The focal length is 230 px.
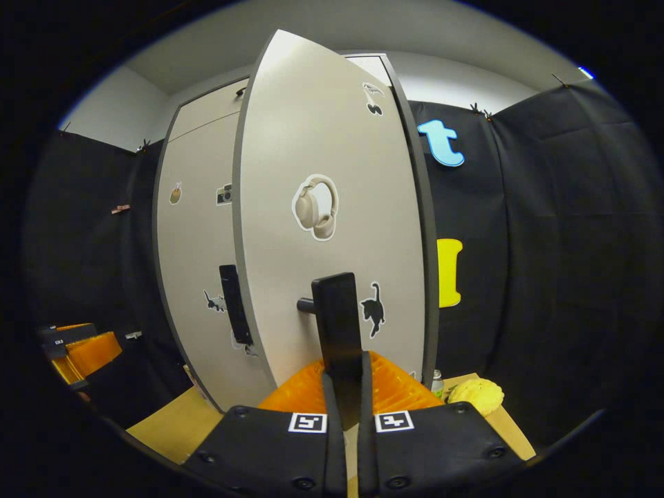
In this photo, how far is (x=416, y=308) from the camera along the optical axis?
142mm

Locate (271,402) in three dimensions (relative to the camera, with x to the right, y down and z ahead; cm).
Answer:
(-3.1, 8.4, 8.0)

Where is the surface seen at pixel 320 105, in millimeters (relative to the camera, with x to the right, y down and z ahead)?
(-9, -105, 115)

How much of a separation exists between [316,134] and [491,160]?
474 millimetres

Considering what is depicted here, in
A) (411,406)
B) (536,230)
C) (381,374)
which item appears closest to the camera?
(411,406)

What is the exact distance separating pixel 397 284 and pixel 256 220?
0.307 ft

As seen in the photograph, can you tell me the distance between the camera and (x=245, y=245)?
9.7 cm

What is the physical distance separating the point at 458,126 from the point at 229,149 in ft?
1.610

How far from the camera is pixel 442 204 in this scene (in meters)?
0.378

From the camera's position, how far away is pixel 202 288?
0.575ft

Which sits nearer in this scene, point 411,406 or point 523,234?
point 411,406

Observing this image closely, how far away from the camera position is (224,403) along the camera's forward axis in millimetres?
192

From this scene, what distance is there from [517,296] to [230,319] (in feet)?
1.632

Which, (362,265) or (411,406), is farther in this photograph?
(362,265)

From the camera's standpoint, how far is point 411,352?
14.0 centimetres

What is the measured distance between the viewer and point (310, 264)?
0.112m

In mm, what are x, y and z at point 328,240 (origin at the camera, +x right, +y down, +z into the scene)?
(-2, -5, 116)

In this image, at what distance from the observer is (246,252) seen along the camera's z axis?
0.317ft

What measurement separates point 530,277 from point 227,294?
49.6 centimetres

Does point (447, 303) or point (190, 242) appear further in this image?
point (447, 303)

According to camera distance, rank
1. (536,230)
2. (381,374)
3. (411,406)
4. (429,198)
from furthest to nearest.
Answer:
(536,230)
(429,198)
(381,374)
(411,406)

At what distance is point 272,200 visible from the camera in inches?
4.13

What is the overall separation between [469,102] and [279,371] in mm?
747
